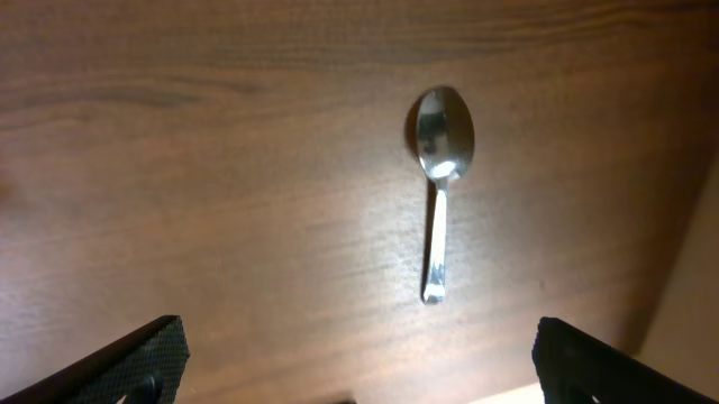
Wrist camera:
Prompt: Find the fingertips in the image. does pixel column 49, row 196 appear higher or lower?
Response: Higher

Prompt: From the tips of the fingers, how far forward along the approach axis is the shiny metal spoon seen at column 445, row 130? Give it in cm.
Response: 17.7

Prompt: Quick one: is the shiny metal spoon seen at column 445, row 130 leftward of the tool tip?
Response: No

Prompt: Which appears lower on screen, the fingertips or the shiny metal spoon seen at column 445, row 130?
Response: The fingertips

